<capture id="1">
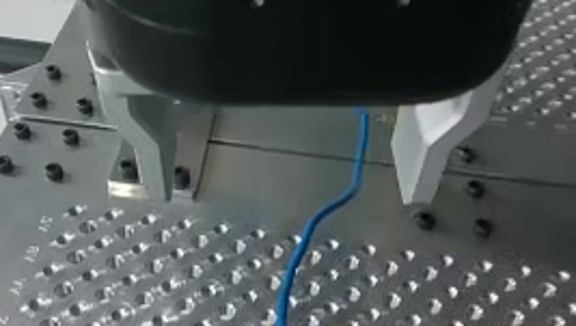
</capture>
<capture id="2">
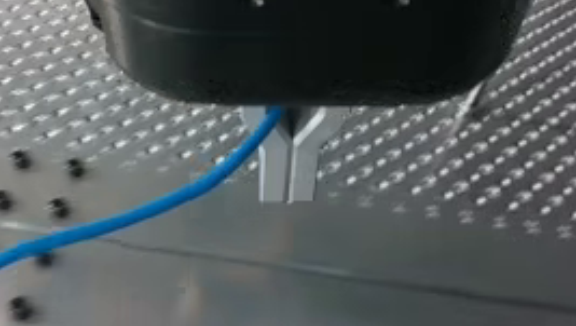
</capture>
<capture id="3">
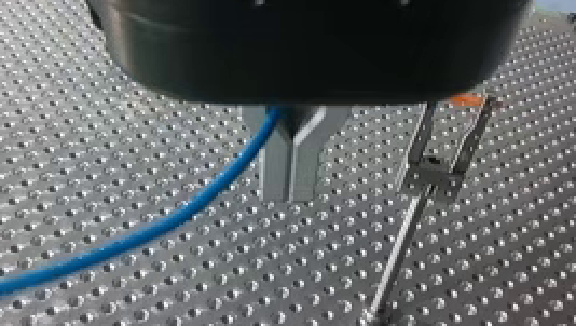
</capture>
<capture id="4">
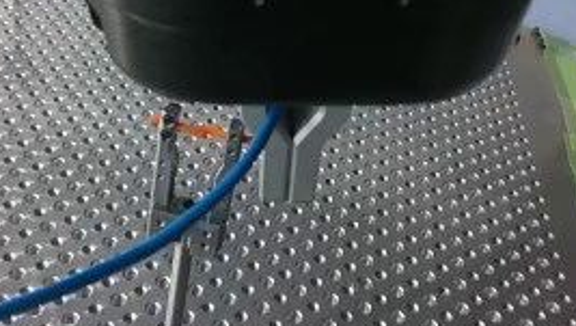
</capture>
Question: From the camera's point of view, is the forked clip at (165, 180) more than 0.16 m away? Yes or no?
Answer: yes

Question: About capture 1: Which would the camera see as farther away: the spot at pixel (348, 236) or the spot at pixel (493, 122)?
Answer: spot at pixel (493, 122)

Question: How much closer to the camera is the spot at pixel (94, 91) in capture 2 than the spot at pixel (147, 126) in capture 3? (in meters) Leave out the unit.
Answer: 0.121

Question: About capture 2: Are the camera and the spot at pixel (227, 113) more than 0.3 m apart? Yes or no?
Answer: yes

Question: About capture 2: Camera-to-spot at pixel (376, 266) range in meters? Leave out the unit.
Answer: 0.353

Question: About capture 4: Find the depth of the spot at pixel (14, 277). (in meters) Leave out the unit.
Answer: 0.368

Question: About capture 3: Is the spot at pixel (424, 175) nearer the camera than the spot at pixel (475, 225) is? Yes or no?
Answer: yes

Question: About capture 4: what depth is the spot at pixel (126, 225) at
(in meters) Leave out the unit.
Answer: 0.412

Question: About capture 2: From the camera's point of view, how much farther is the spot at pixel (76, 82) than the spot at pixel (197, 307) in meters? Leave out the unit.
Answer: 0.099

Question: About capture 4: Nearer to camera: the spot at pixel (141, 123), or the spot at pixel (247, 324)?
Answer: spot at pixel (247, 324)

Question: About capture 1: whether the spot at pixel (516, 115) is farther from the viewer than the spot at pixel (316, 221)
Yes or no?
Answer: yes

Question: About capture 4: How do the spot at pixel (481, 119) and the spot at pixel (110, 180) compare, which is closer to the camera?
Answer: spot at pixel (110, 180)

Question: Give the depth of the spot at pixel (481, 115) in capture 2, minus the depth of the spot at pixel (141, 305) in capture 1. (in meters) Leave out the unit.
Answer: 0.154

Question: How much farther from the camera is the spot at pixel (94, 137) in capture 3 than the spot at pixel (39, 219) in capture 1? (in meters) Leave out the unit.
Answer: 0.163

